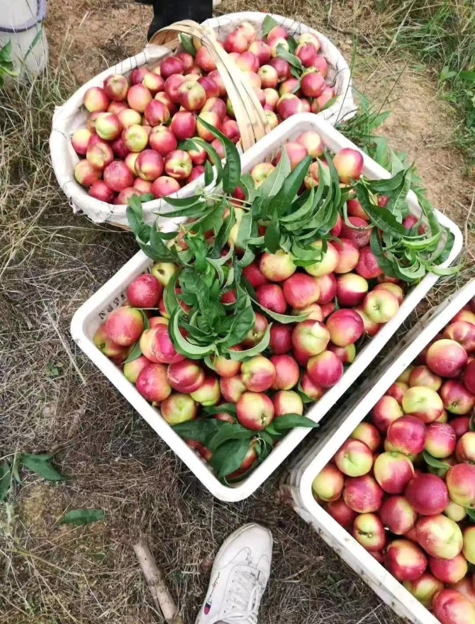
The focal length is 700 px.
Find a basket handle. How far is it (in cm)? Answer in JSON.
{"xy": [228, 75], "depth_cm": 118.8}
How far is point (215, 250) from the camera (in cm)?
108.0
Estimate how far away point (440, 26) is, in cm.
180.4
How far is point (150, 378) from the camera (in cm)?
107.3
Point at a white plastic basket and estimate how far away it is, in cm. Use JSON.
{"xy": [328, 400], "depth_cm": 107.4}
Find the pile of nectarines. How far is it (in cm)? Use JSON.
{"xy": [178, 111], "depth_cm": 134.7}
